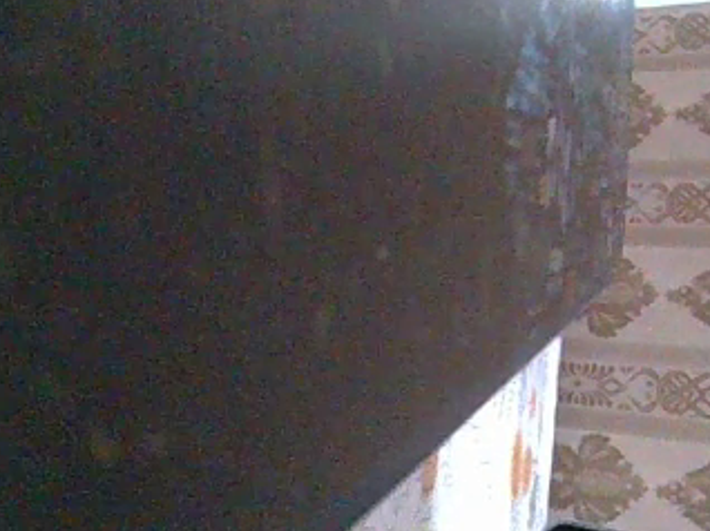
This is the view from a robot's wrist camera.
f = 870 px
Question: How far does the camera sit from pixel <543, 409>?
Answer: It's about 0.576m away.

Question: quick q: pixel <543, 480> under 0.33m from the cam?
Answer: No

